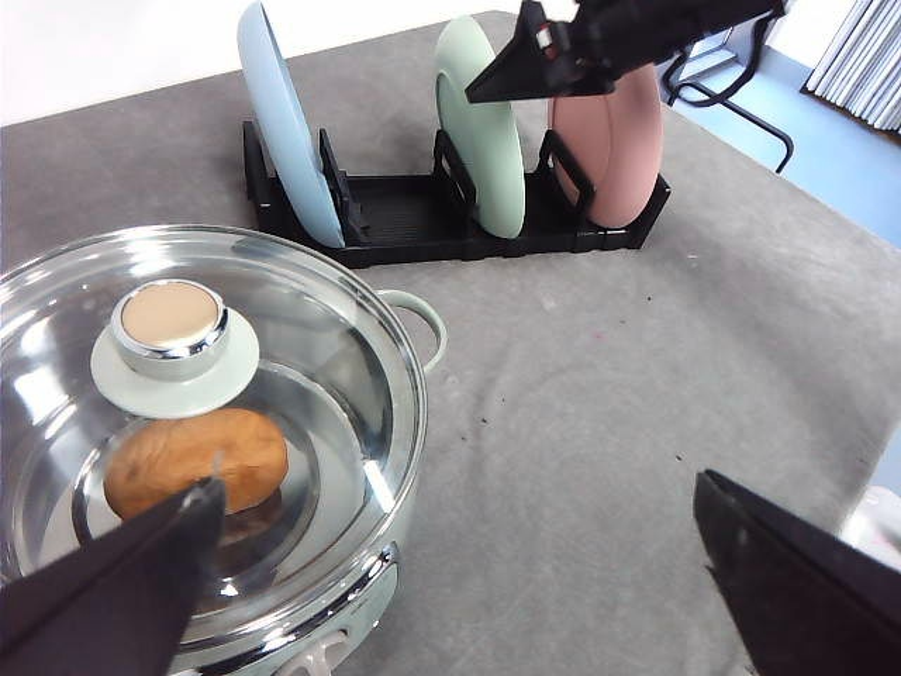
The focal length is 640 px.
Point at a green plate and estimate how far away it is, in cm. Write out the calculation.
Position in the image: (479, 119)
Edge pixels: (445, 26), (516, 237)
Span in pixels = sqrt((516 - 445)^2 + (237 - 26)^2) = 223 px
Physical span: about 19.2 cm
Depth = focal length * physical span / span in pixels = 640 * 19.2 / 223 = 55.1 cm
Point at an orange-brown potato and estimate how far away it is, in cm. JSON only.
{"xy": [199, 462], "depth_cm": 33.8}
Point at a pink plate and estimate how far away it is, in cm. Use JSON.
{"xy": [606, 141], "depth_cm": 58.9}
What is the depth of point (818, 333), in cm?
68.6
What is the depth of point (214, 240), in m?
0.392
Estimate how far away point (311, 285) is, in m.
0.398
